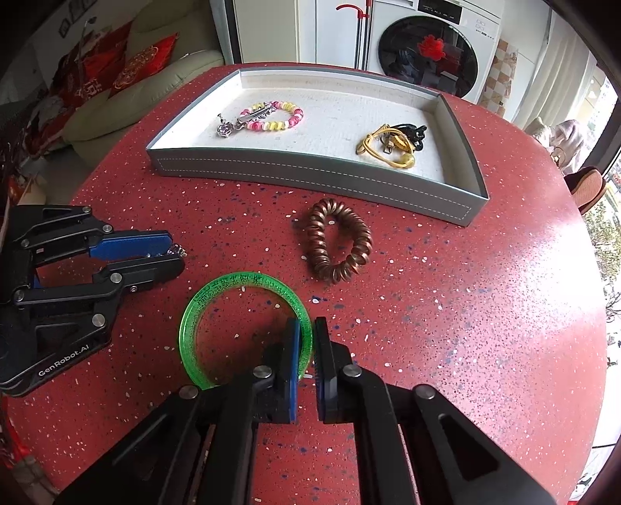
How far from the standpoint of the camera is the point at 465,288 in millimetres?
140

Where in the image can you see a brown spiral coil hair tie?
(338, 244)

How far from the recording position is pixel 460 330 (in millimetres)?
127

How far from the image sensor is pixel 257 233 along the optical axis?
162 mm

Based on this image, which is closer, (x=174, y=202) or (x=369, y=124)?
(x=174, y=202)

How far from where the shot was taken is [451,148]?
0.193 metres

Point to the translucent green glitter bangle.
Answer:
[201,306]

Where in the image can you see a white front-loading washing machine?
(430, 50)

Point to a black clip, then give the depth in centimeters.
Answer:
[415, 135], 18.7 centimeters

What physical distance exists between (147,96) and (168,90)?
0.385ft

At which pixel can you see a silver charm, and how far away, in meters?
(226,127), 0.214 meters

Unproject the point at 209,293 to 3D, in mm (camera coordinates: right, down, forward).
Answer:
(-56, 16, 134)

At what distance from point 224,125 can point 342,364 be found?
0.250 metres

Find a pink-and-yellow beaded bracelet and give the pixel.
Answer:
(275, 117)

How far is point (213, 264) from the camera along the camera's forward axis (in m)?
0.153

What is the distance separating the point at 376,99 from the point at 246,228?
255 mm

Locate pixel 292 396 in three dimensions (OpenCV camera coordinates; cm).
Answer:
(-0.4, 4.1, 6.7)

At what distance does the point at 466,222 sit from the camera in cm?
15.5

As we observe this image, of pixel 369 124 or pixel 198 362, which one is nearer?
pixel 198 362

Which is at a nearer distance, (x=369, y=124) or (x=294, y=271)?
(x=294, y=271)

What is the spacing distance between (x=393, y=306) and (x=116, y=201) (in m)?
0.277

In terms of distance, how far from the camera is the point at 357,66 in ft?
2.376

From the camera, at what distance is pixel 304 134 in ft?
0.680
